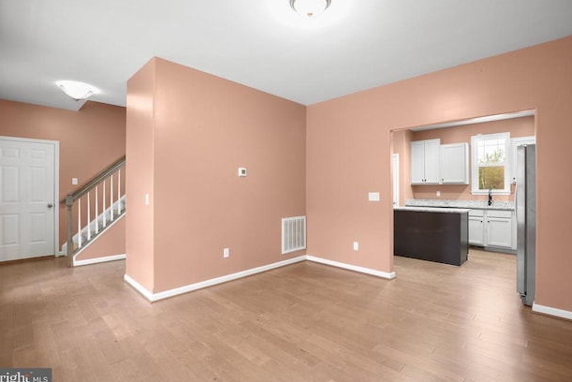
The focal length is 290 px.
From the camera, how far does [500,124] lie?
592 centimetres

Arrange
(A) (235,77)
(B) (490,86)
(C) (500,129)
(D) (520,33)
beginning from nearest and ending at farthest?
(D) (520,33) → (B) (490,86) → (A) (235,77) → (C) (500,129)

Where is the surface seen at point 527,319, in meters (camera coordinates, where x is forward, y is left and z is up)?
(2.75, -2.33, -1.24)

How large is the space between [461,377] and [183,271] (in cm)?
288

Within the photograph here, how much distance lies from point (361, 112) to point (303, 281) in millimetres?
2621

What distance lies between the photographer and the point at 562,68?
9.08 feet

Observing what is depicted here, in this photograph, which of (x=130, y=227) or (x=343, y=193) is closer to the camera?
(x=130, y=227)

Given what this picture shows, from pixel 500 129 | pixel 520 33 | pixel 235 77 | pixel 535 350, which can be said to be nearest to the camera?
pixel 535 350

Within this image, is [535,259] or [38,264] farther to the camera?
[38,264]

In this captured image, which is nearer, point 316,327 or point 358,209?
point 316,327

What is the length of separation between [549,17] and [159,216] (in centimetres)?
419

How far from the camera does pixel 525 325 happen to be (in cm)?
264

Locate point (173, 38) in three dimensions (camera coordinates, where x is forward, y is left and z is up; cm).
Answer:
(283, 112, 151)

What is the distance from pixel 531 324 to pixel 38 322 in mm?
4622

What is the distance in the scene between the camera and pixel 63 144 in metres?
5.26

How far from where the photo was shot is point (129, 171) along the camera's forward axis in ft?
12.6

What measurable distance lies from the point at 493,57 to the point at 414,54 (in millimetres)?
889

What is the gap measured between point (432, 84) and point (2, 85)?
6004mm

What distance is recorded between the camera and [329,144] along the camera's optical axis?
15.7 ft

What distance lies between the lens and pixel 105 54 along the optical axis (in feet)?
10.4

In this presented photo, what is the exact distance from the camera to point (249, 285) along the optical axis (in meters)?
3.78

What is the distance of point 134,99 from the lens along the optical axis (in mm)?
3679

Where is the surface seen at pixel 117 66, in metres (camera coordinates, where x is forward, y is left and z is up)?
(3.45, 2.04, 1.52)
